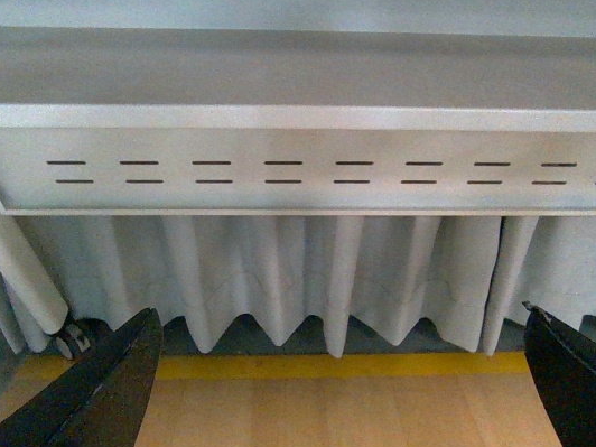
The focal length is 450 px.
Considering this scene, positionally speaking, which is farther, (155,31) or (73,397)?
(155,31)

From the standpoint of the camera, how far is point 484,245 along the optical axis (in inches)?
26.85

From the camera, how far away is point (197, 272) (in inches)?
27.32

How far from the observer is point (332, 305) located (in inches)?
28.23

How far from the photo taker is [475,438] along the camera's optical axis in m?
0.693

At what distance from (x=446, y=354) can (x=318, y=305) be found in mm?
270

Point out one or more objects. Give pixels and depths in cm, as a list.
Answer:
- caster (73, 337): 70.8 cm

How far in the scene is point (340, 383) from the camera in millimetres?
769

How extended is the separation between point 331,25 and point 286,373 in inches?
22.12

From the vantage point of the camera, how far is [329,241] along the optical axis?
0.686m

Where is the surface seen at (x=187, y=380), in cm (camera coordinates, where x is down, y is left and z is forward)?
(26.7, 18.8, 76.2)

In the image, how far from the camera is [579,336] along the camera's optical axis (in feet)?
0.284

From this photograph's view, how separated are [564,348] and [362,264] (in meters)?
0.679

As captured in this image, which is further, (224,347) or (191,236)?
(224,347)

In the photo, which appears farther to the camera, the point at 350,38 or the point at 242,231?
the point at 242,231

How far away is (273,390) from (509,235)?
0.451m

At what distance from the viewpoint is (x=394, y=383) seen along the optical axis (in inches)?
30.45

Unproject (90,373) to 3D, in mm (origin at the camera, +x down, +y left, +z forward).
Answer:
(26, 35, 76)
